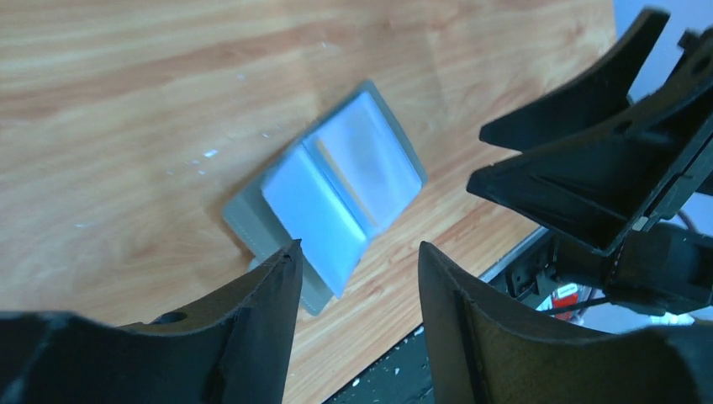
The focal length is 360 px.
Query: For the log: distance between pixel x=221, y=24 and the card holder at x=336, y=185? A rough figure will do.
Result: 128mm.
Query: Please tell me the depth of the card holder at x=336, y=185 as seen from the camera. A rough figure will do.
Result: 266mm.
Query: Depth to pixel x=654, y=174, please. A rough figure will do.
Result: 163mm.
Query: which one closer to camera, pixel x=221, y=24 or pixel x=571, y=147?
Result: Pixel x=571, y=147.
Query: Pixel x=152, y=165: more than 90mm from the lens or not? Answer yes or no.
Result: Yes.
Query: Does pixel x=330, y=156 appear deeper in the image than pixel x=187, y=257? Answer yes or no.
Result: Yes.
Query: What is the distance between the camera and pixel x=117, y=348? A rough figure will do.
Result: 40mm.
Query: Determine the distance from pixel x=654, y=174 to pixel x=117, y=348. A rough figure will do.
Result: 204mm.
